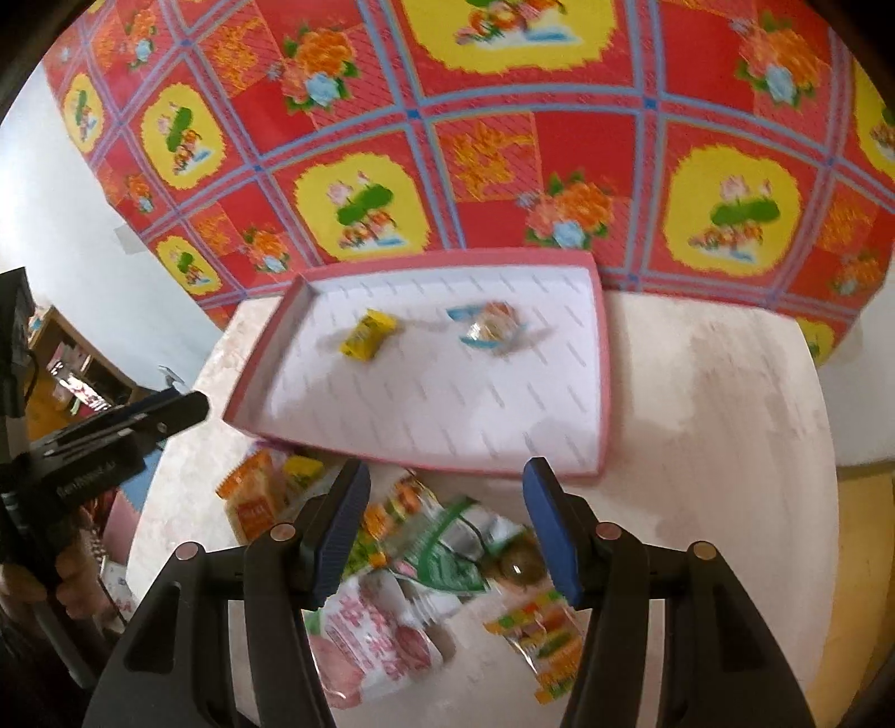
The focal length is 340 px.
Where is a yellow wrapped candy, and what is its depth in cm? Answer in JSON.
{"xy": [368, 334], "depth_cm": 26.4}
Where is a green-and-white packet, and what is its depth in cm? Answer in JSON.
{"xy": [447, 549], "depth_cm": 14.7}
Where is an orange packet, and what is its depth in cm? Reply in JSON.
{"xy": [251, 498], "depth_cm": 18.6}
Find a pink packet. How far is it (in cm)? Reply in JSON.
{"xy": [375, 639], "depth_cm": 13.5}
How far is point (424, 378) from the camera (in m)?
0.248
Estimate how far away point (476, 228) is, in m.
0.250
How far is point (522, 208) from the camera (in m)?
0.224
